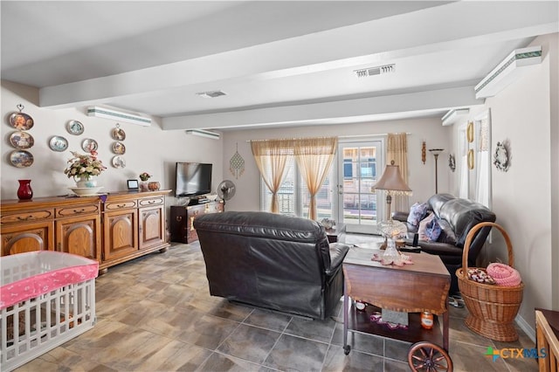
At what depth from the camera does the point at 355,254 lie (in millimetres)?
1918

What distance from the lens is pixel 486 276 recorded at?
206 centimetres

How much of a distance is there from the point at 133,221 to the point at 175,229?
1205 mm

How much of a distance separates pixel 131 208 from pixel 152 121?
1749mm

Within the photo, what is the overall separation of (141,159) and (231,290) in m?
3.14

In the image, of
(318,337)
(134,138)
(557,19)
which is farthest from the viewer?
(134,138)

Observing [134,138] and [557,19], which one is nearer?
[557,19]

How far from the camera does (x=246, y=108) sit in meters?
4.22

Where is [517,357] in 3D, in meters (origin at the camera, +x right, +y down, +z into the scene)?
(1.64, 1.18, 1.80)

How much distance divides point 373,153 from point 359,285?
13.1 feet

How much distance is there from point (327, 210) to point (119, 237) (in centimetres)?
383

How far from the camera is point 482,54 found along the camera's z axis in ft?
7.64

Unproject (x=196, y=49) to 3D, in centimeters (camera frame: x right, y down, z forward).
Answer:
(-68, -112, 213)

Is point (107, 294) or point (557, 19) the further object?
point (107, 294)

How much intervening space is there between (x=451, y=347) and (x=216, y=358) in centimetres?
170

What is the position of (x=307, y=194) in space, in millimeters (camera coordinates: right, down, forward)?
(607, 183, 5754)

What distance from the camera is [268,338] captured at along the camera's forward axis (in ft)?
6.63

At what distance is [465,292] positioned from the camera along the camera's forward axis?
2086 millimetres

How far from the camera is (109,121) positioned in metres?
3.98

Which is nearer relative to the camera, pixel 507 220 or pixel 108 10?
pixel 108 10

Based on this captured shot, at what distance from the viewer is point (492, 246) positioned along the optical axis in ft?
9.07

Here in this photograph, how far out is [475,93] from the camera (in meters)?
3.05

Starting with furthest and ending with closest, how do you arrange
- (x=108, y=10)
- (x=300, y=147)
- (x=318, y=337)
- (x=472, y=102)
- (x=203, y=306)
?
1. (x=300, y=147)
2. (x=472, y=102)
3. (x=203, y=306)
4. (x=318, y=337)
5. (x=108, y=10)
